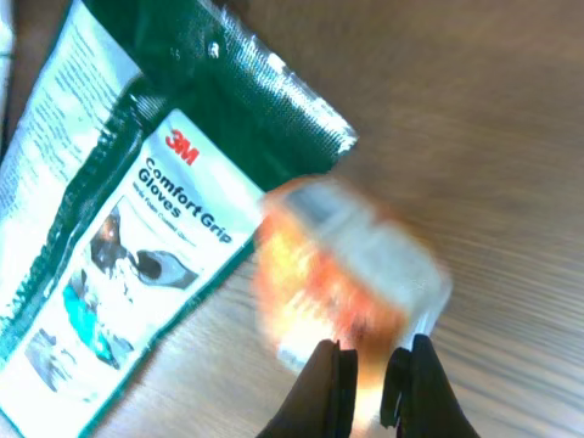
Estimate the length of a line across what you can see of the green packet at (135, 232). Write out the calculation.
Physical size ≈ 12.9 cm
Edges: (18, 124), (205, 296)
Size in the image = √((205 - 18)² + (296 - 124)²) = 254 px
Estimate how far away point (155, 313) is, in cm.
19.5
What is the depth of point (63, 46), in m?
0.180
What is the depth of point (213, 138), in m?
0.166
